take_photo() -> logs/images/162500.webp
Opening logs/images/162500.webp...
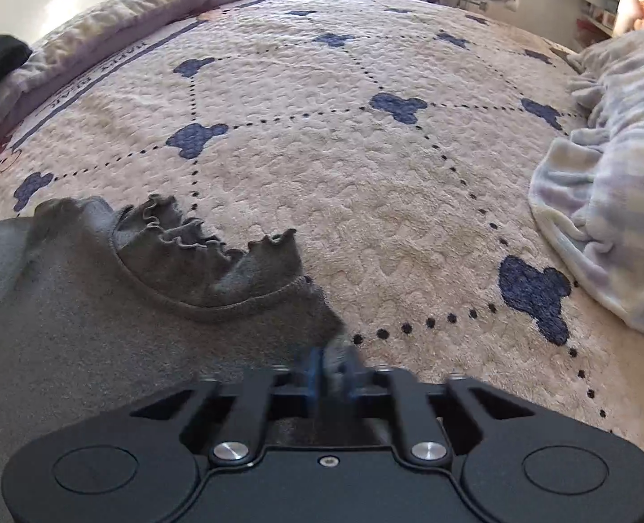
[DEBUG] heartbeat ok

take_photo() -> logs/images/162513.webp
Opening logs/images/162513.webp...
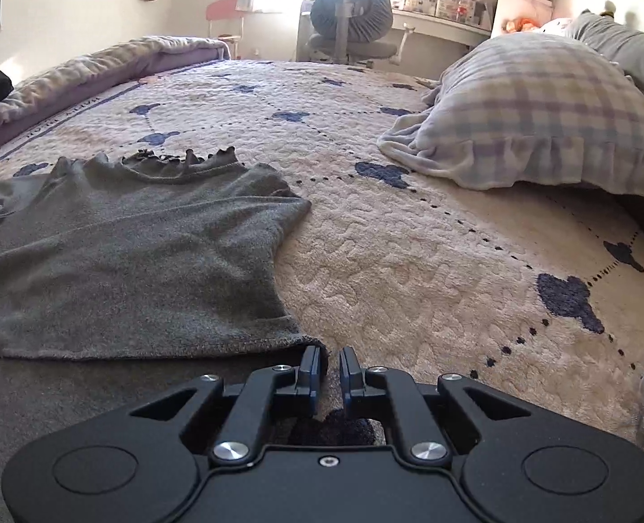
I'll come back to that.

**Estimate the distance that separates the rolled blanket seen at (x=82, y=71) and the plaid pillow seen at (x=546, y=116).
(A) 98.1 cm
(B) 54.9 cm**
(A) 98.1 cm

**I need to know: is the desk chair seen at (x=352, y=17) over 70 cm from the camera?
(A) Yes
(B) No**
(A) Yes

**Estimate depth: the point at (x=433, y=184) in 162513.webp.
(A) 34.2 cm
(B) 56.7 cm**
(A) 34.2 cm

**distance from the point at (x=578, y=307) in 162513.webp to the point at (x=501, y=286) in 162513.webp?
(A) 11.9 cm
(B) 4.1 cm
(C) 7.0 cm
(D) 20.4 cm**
(C) 7.0 cm

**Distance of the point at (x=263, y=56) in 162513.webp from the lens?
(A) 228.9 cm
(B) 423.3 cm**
(A) 228.9 cm

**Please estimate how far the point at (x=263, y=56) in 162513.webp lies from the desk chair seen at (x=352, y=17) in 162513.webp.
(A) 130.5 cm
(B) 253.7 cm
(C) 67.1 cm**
(A) 130.5 cm

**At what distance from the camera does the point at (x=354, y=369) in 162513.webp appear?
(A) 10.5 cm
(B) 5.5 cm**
(A) 10.5 cm

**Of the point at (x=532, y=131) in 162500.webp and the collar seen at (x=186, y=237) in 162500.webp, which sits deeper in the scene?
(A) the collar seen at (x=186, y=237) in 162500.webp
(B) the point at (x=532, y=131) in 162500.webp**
(B) the point at (x=532, y=131) in 162500.webp

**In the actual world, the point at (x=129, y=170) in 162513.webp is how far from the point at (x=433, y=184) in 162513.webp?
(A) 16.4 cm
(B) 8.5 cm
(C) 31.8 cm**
(C) 31.8 cm

